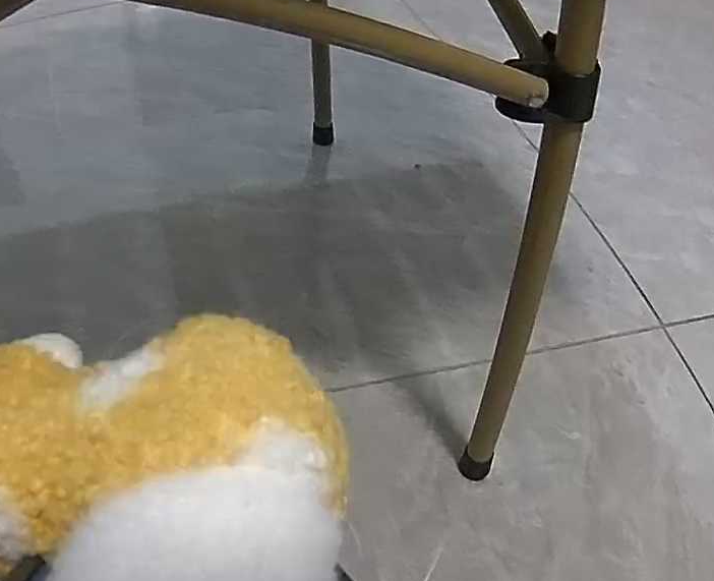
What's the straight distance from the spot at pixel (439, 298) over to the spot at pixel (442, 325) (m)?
Around 0.031 meters.
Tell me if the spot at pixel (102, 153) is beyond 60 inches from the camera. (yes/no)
No.
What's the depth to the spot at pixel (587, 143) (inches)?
Around 34.8 inches.
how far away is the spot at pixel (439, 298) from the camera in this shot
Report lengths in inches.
Around 26.6 inches.
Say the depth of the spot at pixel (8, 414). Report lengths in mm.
Around 136 millimeters.
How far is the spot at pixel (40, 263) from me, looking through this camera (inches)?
Around 26.7 inches.
